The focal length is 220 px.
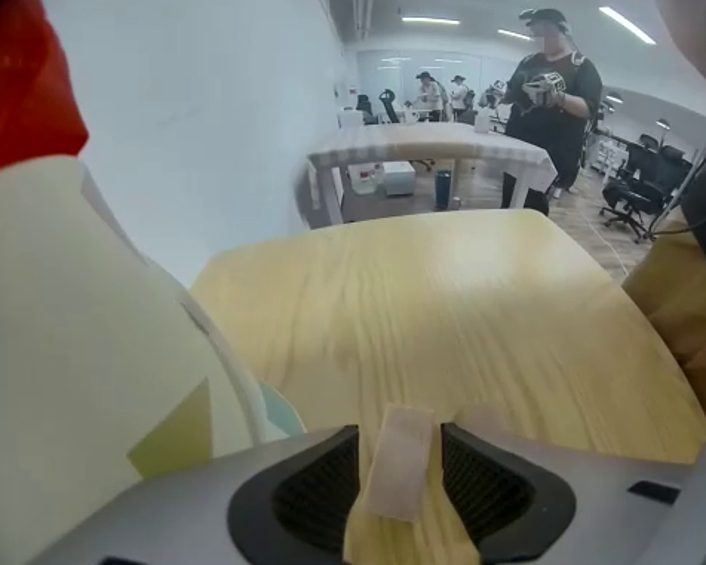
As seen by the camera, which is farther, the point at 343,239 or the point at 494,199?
the point at 494,199

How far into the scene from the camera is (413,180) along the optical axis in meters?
2.22

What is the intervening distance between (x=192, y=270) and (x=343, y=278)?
28.7cm

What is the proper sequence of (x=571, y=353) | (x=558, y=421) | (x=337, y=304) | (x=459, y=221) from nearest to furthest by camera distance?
(x=558, y=421) < (x=571, y=353) < (x=337, y=304) < (x=459, y=221)

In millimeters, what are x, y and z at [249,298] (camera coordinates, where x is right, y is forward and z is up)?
(-136, 290, -19)

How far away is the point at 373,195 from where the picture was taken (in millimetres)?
2454

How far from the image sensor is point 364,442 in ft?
0.43

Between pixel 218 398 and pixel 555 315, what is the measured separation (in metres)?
0.27

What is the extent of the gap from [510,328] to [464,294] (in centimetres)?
5.9

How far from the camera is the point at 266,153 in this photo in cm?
70.1

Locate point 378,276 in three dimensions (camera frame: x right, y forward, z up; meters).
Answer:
(0.030, 0.264, 0.007)

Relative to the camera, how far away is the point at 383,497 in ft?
0.27

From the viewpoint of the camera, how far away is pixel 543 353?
140mm

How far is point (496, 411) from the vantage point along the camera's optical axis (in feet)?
0.36

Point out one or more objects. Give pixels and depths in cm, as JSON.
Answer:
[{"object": "pale block", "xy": [399, 472], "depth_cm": 9.0}]

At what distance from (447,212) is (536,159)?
85.6 centimetres

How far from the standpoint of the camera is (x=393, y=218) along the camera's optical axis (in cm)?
37.2
